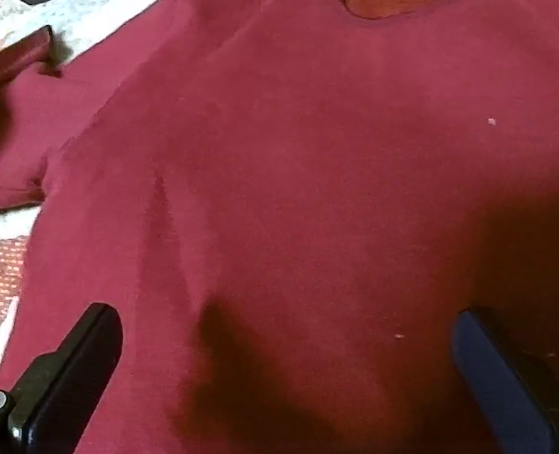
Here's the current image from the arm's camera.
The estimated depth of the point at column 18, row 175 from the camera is 23.3 cm.
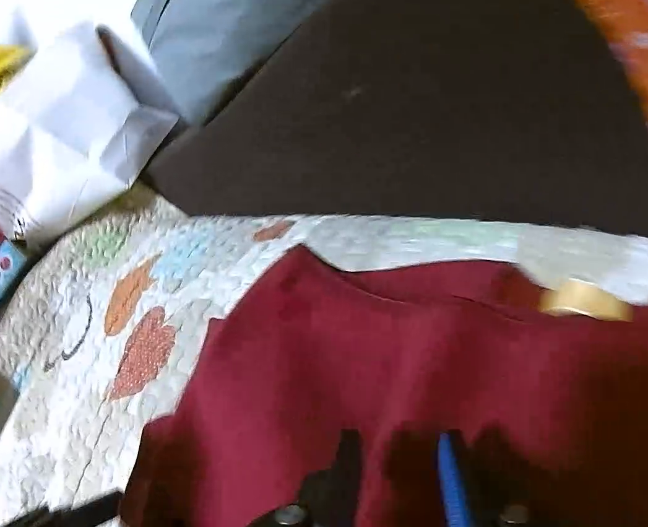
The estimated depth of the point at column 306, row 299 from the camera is 21.0 cm.
